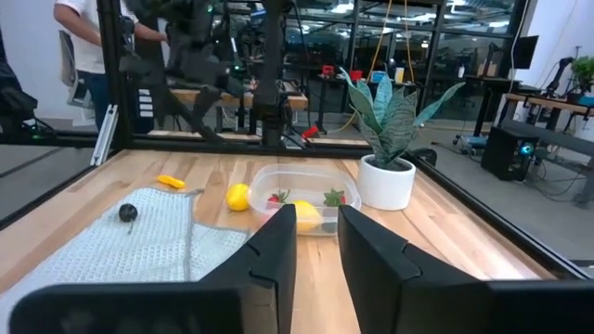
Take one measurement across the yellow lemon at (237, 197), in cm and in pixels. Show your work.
Actual size ≈ 4.2 cm
Opposite edges: (237, 184), (237, 211)
Size in the image = 211 - 184 = 27 px
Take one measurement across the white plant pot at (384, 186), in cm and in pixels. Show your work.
Actual size ≈ 9.5 cm
Opposite edges: (358, 178), (413, 187)
Size in the image = sqrt((413 - 358)^2 + (187 - 178)^2) = 56 px
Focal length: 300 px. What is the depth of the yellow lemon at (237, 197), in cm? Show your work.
Distance from the camera = focal length * actual size / size in the image = 300 * 4.2 / 27 = 46.7 cm
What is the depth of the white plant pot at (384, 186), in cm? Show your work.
Distance from the camera = focal length * actual size / size in the image = 300 * 9.5 / 56 = 50.9 cm
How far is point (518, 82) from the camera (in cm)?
358.9
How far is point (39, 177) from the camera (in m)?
2.475
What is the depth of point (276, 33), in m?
0.668
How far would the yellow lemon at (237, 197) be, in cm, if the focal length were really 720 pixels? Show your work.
Distance from the camera = focal length * actual size / size in the image = 720 * 4.2 / 27 = 112.0 cm
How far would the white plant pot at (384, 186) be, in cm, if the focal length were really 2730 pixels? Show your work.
Distance from the camera = focal length * actual size / size in the image = 2730 * 9.5 / 56 = 463.1 cm
